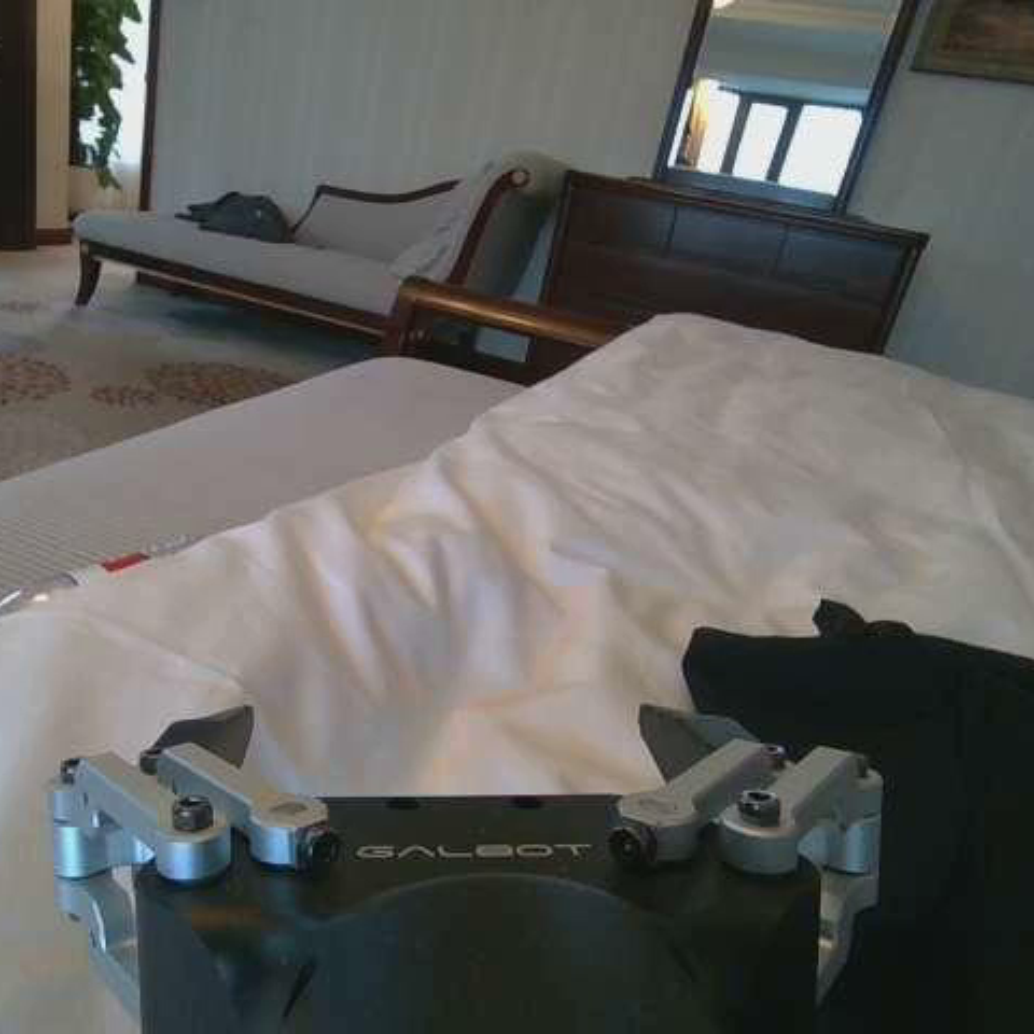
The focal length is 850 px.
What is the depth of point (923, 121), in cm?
273.6
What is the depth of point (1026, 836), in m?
0.243
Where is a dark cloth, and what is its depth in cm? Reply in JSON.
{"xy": [961, 791], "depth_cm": 26.1}
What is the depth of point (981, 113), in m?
2.675
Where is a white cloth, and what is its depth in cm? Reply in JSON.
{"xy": [457, 623], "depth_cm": 38.1}
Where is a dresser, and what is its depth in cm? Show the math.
Location: (645, 248)
Edges: (554, 238), (899, 301)
Size in pixels = √((899 - 554)² + (301 - 238)²) = 351 px
Actual size ≈ 108.0 cm
Depth = focal length · actual size / size in pixels = 850 · 108.0 / 351 = 261.5 cm
